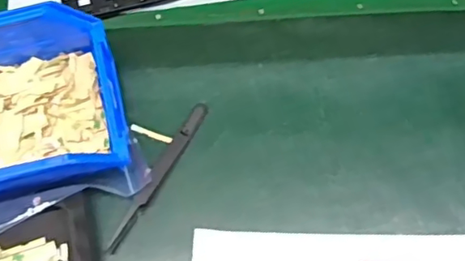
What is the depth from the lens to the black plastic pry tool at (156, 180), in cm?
35.5
